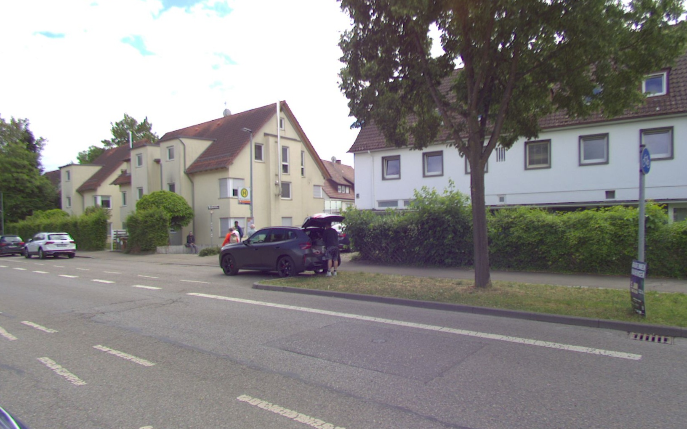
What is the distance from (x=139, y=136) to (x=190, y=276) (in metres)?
49.8

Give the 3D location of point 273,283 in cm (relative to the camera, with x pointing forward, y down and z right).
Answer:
(1188, 191, -196)

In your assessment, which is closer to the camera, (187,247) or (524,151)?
(524,151)

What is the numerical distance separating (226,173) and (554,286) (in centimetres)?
2485

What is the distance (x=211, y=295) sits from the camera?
34.2ft

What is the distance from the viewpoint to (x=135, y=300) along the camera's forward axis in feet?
32.9

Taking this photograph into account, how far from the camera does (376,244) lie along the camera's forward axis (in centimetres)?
1607

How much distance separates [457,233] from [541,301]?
20.4ft

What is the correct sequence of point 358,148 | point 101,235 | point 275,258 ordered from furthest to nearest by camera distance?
point 101,235 > point 358,148 > point 275,258

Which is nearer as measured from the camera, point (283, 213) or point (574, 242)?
point (574, 242)

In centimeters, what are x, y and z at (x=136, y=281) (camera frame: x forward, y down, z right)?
(1413, 219, -688)

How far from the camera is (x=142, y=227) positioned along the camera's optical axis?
2724 cm

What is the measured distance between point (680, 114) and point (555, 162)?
5.24 m

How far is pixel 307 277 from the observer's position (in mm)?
13203

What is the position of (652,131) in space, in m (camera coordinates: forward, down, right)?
(18.90, -3.69, 14.11)

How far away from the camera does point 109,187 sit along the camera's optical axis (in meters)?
44.9

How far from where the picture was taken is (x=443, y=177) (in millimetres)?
24038

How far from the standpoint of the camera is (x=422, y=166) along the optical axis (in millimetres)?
24722

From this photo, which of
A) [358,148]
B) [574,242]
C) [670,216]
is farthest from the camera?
[358,148]

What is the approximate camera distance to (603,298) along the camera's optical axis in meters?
8.19

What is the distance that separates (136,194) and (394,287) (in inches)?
1293

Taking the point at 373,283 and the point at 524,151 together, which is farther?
the point at 524,151

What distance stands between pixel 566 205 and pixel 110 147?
55879 mm
